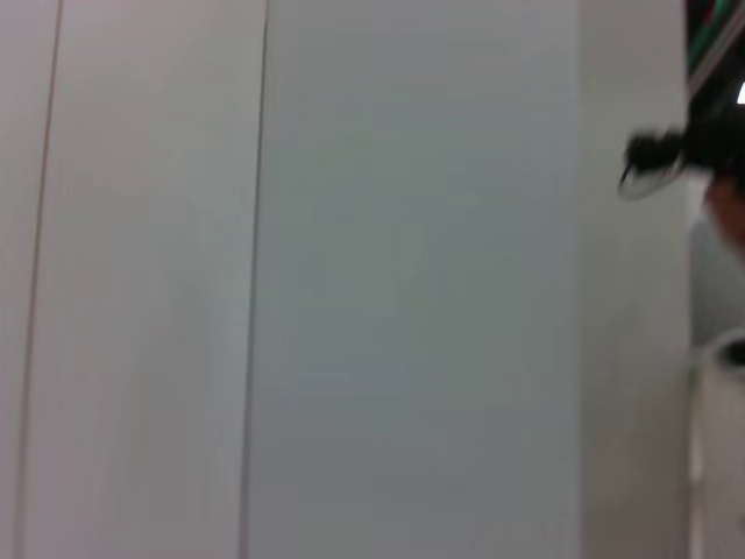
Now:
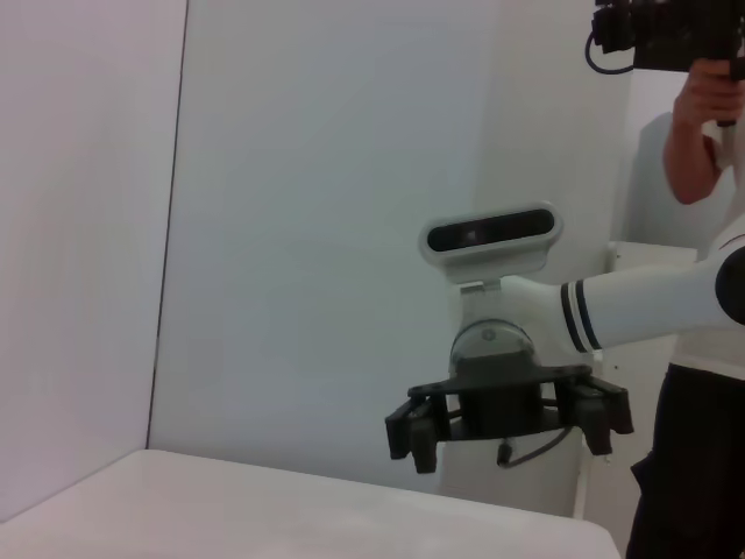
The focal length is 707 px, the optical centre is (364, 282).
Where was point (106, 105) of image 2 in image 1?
[191, 256]
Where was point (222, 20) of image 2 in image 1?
[299, 151]
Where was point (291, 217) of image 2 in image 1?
[382, 352]
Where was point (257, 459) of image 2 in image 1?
out of view
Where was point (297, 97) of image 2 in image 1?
[381, 224]
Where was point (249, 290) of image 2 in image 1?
[341, 437]
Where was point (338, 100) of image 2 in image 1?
[425, 224]
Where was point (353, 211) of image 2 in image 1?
[449, 342]
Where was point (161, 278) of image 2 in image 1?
[244, 430]
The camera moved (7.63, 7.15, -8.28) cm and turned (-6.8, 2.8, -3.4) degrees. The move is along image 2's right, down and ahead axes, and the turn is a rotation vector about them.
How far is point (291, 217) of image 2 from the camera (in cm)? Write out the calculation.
In image 1: (382, 352)
Lens distortion: small
Without the rotation = (382, 352) rotated by (6.8, -2.8, 3.4) degrees = (346, 268)
Disparity in x = 346 − 291 = 55 px
Pixels from centre = 346 − 364 = -18 px
Depth = (focal length × move right − pixels from centre × move ahead) ÷ disparity = (707 × 7.63 − (-18) × (-8.28)) ÷ 55 = (5394.41 − 149.04) ÷ 55 = 5245.37 ÷ 55 = 95.4 cm
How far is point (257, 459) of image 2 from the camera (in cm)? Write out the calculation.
In image 1: out of view, so can't triangulate
Depth by eye ≈ 94.6 cm
